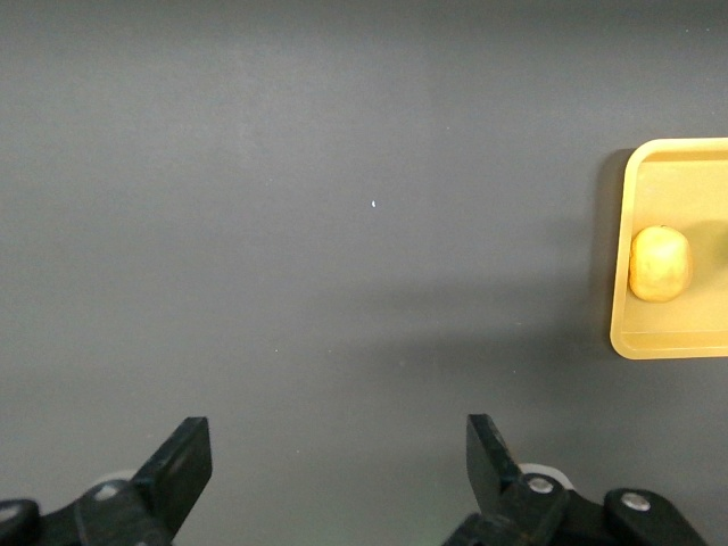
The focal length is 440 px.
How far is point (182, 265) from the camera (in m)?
0.533
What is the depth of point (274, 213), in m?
0.523
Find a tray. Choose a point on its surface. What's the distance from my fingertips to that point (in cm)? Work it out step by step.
Where the fingertips would meet: at (339, 444), depth ≈ 16.4 cm
Tray: at (676, 176), depth ≈ 52.3 cm
Forward = object depth - fingertip depth = 52.3 - 16.4 = 35.9 cm
Right of the fingertips ≈ 38.0 cm
Down from the fingertips ≈ -18.3 cm
Straight-line distance = √(forward² + right² + down²) = √(35.9² + 38.0² + (-18.3)²) = 55.4 cm
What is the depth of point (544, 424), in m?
0.589
